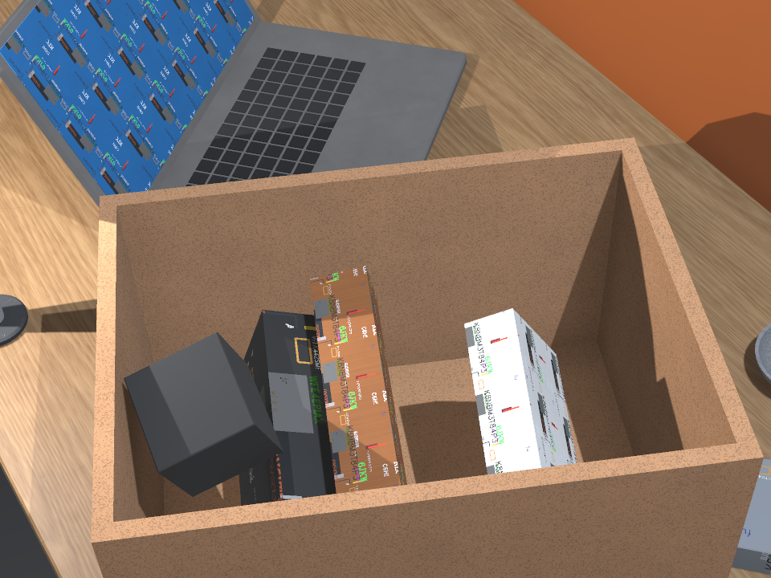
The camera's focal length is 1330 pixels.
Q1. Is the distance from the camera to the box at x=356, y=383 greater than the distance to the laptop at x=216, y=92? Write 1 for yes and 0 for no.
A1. 0

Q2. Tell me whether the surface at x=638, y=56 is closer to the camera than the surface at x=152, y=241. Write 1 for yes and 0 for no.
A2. 0

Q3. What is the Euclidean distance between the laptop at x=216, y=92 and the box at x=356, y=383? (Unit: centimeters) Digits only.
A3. 56.3

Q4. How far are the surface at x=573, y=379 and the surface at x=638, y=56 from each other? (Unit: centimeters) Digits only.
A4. 39.3

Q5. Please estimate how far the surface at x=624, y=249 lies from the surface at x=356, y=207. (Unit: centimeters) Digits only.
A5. 20.8

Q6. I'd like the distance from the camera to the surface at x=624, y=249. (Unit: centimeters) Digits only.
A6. 102.1

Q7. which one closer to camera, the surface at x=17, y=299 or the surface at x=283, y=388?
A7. surface at x=283, y=388

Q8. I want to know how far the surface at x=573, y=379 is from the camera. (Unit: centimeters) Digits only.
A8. 112.3

